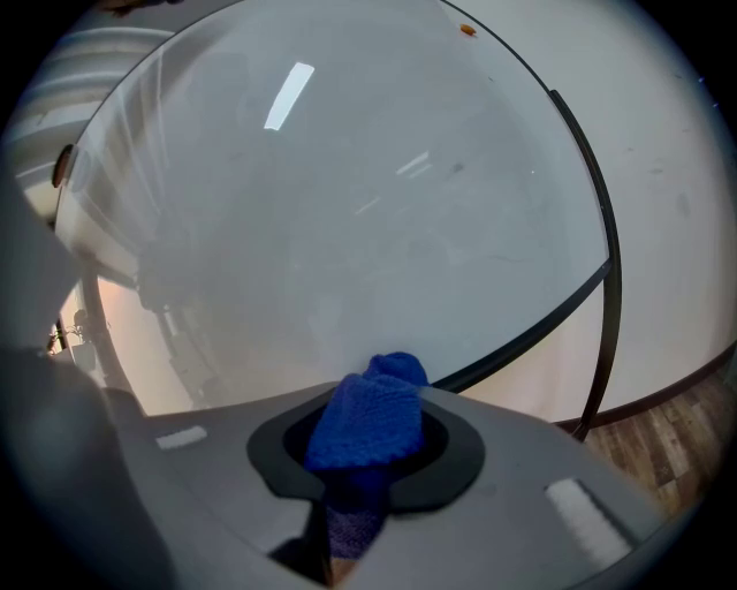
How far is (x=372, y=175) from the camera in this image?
0.379 ft

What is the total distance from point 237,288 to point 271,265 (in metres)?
0.033

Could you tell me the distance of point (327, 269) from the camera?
118 mm

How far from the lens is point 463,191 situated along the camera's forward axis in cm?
12.2

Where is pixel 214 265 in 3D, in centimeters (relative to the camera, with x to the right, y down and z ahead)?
(-12.0, -2.1, 10.8)

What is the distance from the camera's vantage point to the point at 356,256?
0.390 feet

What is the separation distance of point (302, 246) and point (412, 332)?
0.335 feet

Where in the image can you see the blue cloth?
[373,413]

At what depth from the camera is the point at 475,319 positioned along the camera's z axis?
13.3 cm

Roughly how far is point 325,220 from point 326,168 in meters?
0.042

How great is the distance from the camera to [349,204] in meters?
0.115

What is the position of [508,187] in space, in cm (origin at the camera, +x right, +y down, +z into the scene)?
(13.6, -10.3, 12.8)

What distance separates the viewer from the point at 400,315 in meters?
0.126

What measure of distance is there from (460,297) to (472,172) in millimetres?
112

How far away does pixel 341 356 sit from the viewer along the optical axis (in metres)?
0.124
